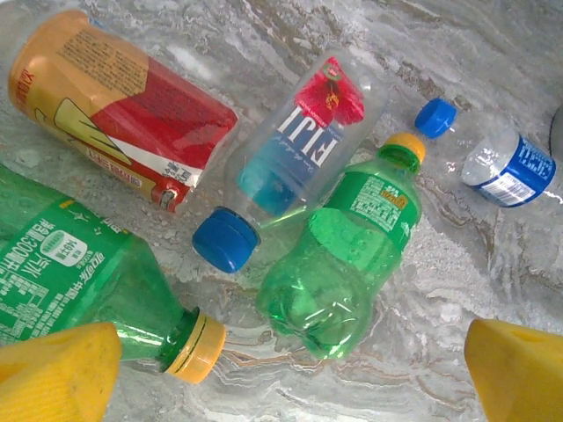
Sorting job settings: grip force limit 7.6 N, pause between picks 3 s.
Query: farther from camera: the surface at [246, 194] or the surface at [252, 265]? Tell me briefly.
Result: Looks like the surface at [252, 265].
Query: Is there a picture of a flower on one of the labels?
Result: Yes, a red one
Query: Checking: how far is the surface at [537, 192] from my camera right now? Tell me briefly.
Result: 28 centimeters from the camera.
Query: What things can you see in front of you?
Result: Several plastic bottles and a dented red-and-gold container
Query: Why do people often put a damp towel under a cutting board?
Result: It keeps the board from sliding around while they chop.
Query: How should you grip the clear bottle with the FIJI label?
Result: Close gently around its middle so the thin plastic doesn't buckle or slip.
Query: Which is the closer of the two, the surface at [425, 269] or the surface at [522, 112]? Answer in a sentence.
Result: The closer one is the surface at [425, 269].
Query: I'd like the distance from the camera to the green bottle near [352, 246]. Answer in a sentence.
Result: It's about 18 centimeters away.
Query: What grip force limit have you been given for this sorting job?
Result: The grip force limit is 7.6 N.
